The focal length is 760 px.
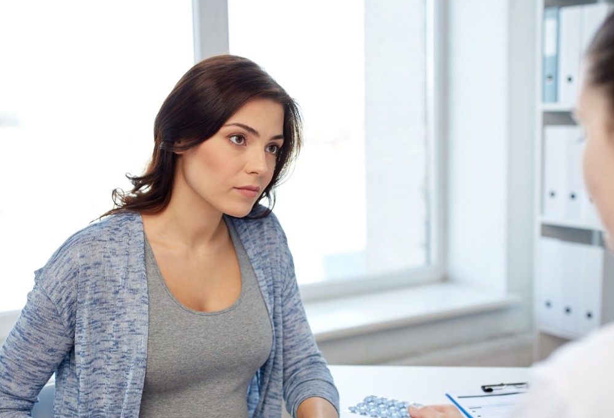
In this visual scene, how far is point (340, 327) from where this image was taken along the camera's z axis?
8.40 ft

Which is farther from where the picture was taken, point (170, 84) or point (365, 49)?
point (365, 49)

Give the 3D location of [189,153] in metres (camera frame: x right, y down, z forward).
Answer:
(-0.24, -0.11, 1.53)

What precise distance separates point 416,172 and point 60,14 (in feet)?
5.12

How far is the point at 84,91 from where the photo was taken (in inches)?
96.1

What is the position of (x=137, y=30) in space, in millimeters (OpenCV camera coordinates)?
(-557, -582, 2510)

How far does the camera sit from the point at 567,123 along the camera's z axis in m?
2.82

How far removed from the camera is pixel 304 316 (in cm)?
169

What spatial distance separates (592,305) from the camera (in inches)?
104

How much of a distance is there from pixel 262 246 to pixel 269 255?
3 cm

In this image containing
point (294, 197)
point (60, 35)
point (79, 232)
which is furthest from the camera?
point (294, 197)

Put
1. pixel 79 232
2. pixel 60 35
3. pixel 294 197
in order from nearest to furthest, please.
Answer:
pixel 79 232
pixel 60 35
pixel 294 197

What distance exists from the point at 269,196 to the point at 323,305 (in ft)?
4.03

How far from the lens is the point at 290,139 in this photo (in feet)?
5.55

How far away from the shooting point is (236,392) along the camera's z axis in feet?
4.96

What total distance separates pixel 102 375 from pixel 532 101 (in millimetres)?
2221

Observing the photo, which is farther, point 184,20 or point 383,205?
point 383,205

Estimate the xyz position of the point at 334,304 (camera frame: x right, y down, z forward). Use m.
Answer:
(0.11, 0.37, 2.92)

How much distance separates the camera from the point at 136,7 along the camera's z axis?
98.5 inches

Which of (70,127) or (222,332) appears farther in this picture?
(70,127)

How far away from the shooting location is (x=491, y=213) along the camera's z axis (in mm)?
3074

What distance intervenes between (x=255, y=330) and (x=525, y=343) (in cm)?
182

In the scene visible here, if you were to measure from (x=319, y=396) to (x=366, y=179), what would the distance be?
5.51 ft
